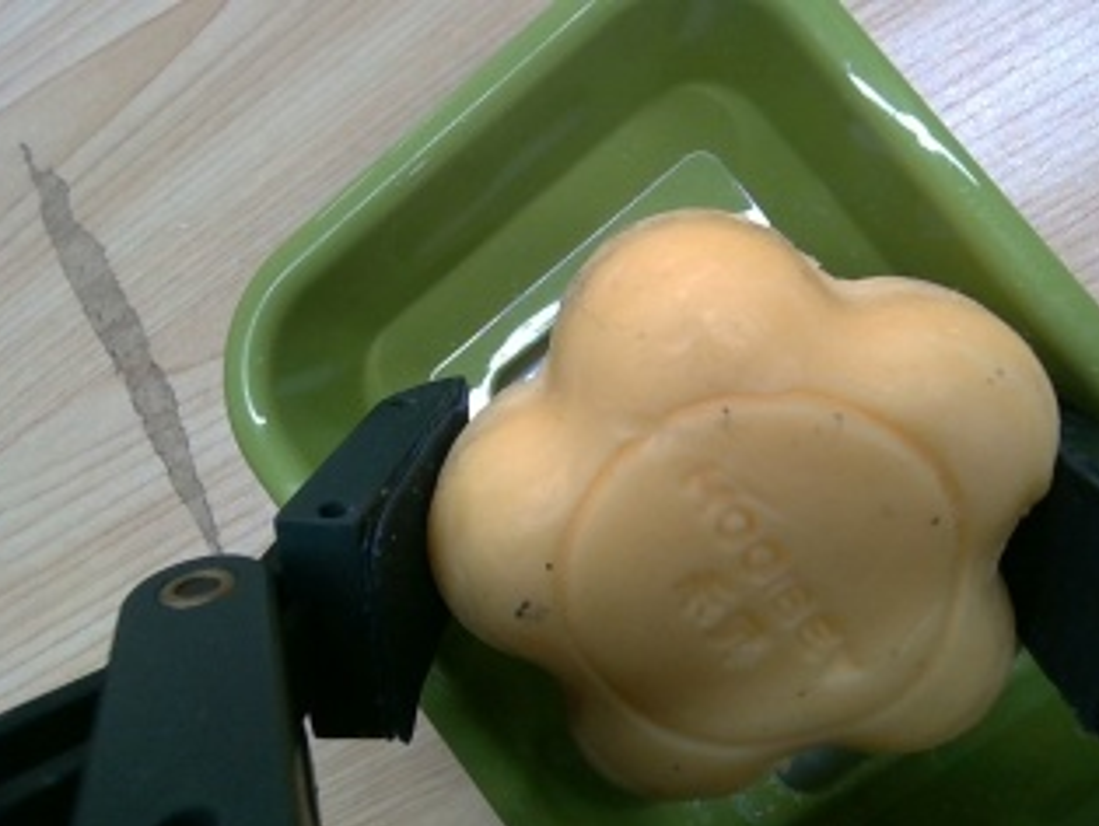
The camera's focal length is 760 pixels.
Would a gripper nudging the orange flower-shaped soap straight to the image's closest side edge push it left or right? right
If the orange flower-shaped soap were nudged away from the picture's centre line, which way would it travel, left or right? right
